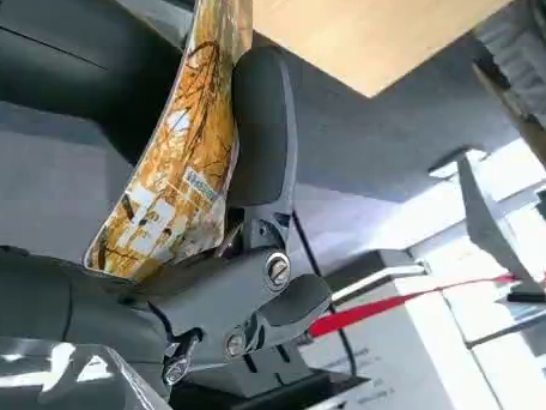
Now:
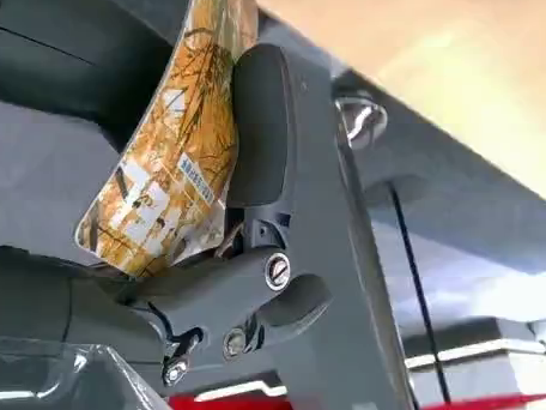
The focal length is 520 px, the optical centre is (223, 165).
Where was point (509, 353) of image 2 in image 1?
[394, 278]
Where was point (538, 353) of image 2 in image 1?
[418, 273]
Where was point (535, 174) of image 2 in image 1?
[307, 43]
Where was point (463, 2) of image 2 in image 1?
out of view
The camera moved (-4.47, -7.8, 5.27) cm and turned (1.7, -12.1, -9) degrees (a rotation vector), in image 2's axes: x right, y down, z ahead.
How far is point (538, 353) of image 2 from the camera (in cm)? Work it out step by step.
In image 1: (418, 273)
Lens distortion: small
With the camera's turn undone = (418, 273) rotated by (-1.7, 12.1, 9) degrees = (534, 344)
Parallax in y = 344 - 353 = -9 px, too small to triangulate
Depth by eye ~ 486.7 cm
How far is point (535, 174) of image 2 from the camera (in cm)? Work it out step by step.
In image 1: (307, 43)
Lens distortion: small
With the camera's turn undone = (307, 43) rotated by (-1.7, 12.1, 9) degrees = (443, 76)
Parallax in y = 76 - 174 = -98 px
Pixels from centre = 76 - 165 = -89 px
Depth = (focal length * move down - pixels from centre * move ahead) / parallax = (520 * (-7.8) - (-89) * 5.27) / (-98) = (-4056 - (-469.03)) / (-98) = -3586.97 / (-98) = 36.6 cm
